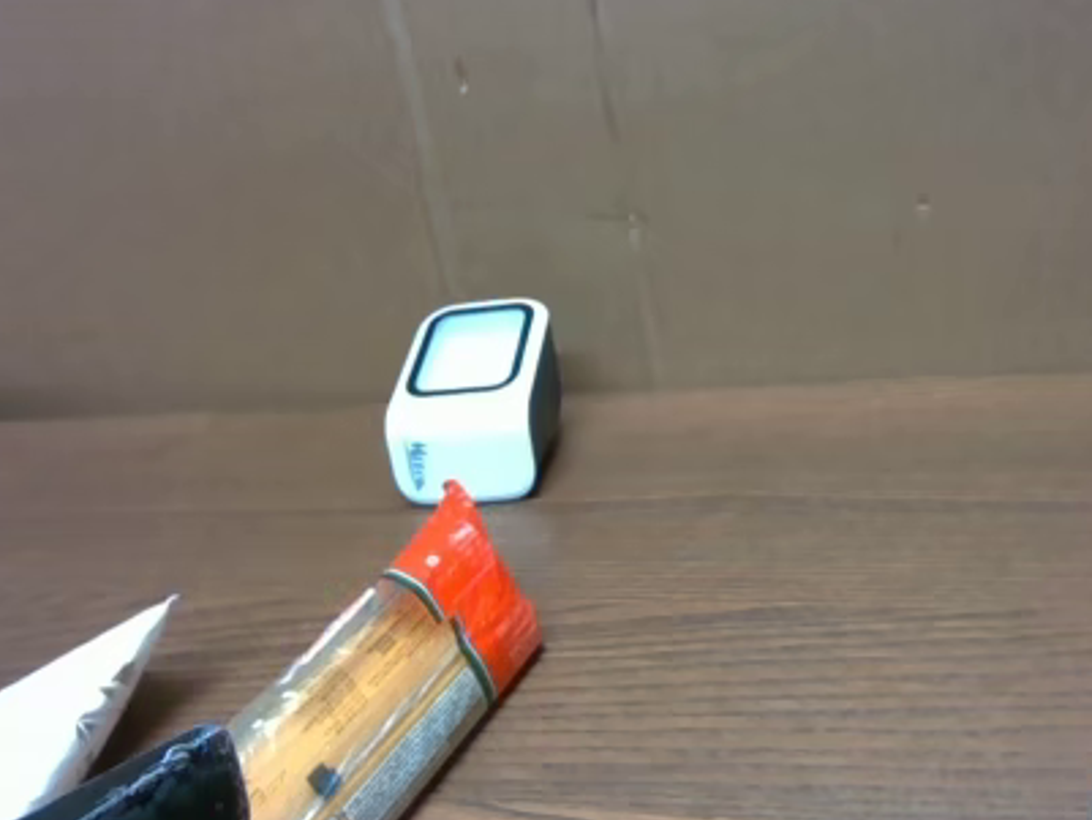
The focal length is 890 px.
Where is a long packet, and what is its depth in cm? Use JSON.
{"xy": [374, 706], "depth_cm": 30.7}
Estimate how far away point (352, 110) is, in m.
0.623
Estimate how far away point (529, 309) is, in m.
0.574
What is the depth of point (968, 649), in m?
0.365
